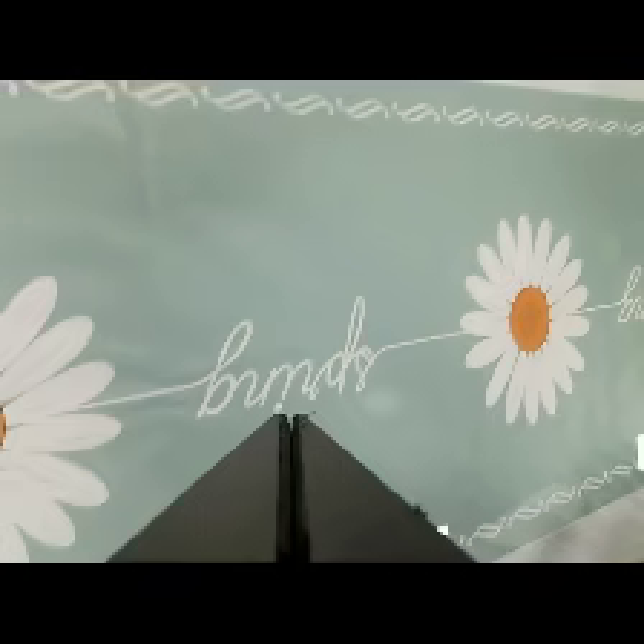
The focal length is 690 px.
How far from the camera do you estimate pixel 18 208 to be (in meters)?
0.242

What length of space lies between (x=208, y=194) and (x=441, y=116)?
0.150m

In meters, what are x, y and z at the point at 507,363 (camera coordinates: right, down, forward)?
(0.121, 0.018, 0.402)

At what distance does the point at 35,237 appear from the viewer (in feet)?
0.806

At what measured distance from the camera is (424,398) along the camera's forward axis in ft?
1.188

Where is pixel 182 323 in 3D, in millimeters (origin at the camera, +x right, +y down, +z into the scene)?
(-48, -4, 280)

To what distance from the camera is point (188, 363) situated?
0.924 ft

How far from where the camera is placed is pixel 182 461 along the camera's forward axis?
281mm

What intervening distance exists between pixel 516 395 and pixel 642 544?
18.1 cm

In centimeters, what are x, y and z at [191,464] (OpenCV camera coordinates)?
(-4.5, 5.4, 28.3)

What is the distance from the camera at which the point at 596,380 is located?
0.455m

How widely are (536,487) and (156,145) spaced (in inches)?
11.77

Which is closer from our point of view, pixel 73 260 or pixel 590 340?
pixel 73 260

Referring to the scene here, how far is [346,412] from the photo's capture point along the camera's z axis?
331mm

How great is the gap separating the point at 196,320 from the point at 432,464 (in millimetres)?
159

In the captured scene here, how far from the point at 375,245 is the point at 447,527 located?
0.158 m

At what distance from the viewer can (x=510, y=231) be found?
15.81 inches

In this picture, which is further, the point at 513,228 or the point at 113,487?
the point at 513,228

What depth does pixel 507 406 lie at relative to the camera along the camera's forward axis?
0.402 meters
